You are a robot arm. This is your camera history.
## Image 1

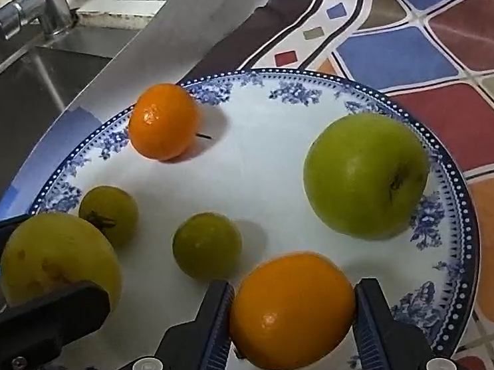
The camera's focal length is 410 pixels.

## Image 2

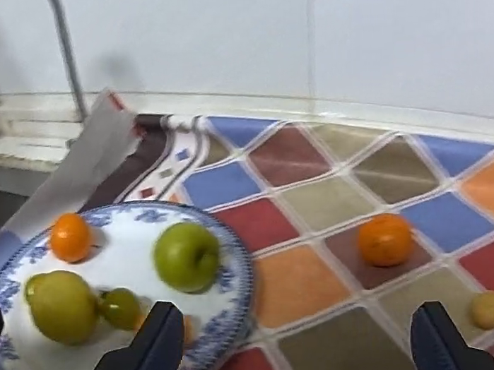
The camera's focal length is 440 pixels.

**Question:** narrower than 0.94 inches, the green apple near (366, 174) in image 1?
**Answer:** No

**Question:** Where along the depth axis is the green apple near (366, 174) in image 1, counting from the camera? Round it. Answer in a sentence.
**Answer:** The green apple near (366, 174) in image 1 appears at a camera distance of 6 inches.

